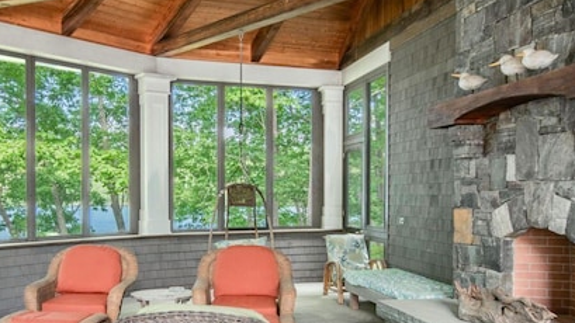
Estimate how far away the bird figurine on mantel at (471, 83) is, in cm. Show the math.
Endpoints: (450, 74), (484, 84)
Actual span ≈ 30.1 cm
Apparent span = √((484 - 450)² + (84 - 74)²) = 35 px
Focal length ≈ 580 px
Depth = focal length · actual span / apparent span = 580 · 30.1 / 35 = 498.8 cm
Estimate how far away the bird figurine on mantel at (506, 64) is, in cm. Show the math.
Endpoints: (498, 57), (522, 73)
Actual span ≈ 21.6 cm
Apparent span = √((522 - 498)² + (73 - 57)²) = 29 px
Depth = focal length · actual span / apparent span = 580 · 21.6 / 29 = 432.0 cm
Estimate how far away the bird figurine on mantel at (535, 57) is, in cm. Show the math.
Endpoints: (516, 53), (553, 63)
Actual span ≈ 26.7 cm
Apparent span = √((553 - 516)² + (63 - 53)²) = 38 px
Depth = focal length · actual span / apparent span = 580 · 26.7 / 38 = 407.5 cm
